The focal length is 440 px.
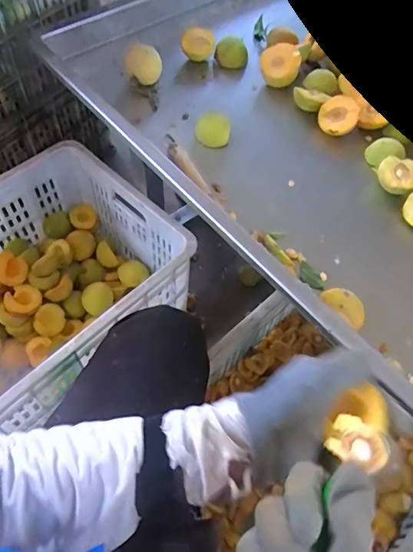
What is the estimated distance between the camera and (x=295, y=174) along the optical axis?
655 millimetres

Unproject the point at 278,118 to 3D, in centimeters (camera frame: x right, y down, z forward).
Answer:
(11.6, -25.5, 71.5)

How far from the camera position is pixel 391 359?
50.8cm

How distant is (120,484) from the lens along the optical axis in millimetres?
295

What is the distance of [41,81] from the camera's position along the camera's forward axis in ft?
2.907

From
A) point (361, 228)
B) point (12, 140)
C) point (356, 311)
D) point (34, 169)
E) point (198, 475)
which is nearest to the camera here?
point (198, 475)

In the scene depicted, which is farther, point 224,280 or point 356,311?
point 224,280

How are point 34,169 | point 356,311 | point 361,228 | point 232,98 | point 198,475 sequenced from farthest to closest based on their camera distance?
1. point 34,169
2. point 232,98
3. point 361,228
4. point 356,311
5. point 198,475

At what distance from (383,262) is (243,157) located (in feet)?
0.834

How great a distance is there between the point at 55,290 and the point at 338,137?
594 millimetres

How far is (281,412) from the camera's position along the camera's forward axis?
310mm

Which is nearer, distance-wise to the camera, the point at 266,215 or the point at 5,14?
the point at 266,215

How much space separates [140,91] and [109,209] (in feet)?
0.835

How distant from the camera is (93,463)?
29.7 centimetres

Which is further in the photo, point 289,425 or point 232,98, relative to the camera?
point 232,98

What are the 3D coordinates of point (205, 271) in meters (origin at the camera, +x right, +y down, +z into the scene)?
(-0.003, -0.011, 1.013)

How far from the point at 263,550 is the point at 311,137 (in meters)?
0.589

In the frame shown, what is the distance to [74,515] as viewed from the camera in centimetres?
29.4

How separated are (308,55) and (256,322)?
46.4 cm

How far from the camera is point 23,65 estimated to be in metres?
0.828

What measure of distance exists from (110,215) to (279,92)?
404 mm

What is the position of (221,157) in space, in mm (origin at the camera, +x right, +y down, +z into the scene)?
(23, -178, 669)

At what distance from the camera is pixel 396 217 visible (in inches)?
24.40
